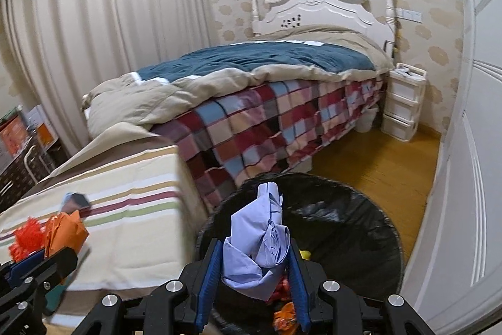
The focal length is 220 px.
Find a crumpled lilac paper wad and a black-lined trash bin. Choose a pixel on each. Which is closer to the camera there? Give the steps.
Crumpled lilac paper wad: pixel (259, 242), depth: about 11.1 cm
Black-lined trash bin: pixel (360, 217), depth: about 30.0 cm
Depths: 11.1 < 30.0
Answer: crumpled lilac paper wad
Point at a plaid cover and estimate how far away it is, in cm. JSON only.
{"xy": [271, 125], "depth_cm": 68.4}
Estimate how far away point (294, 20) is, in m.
1.70
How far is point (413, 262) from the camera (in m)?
0.64
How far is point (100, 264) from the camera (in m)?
0.18
